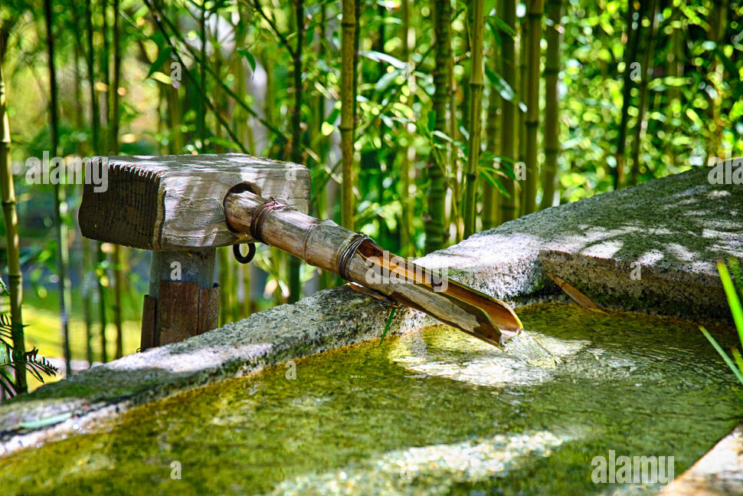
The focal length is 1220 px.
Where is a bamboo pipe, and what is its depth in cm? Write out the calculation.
Pixel: (369, 267)
Edges: (224, 202), (518, 331)
Size in the image = √((518 − 224)² + (331 − 202)²) = 321 px
True size ≈ 36.0 cm
Depth = focal length × true size ÷ size in the image = 1220 × 36.0 ÷ 321 = 136.8 cm
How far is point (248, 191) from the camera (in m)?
1.448
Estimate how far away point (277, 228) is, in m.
1.391
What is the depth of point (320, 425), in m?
1.192
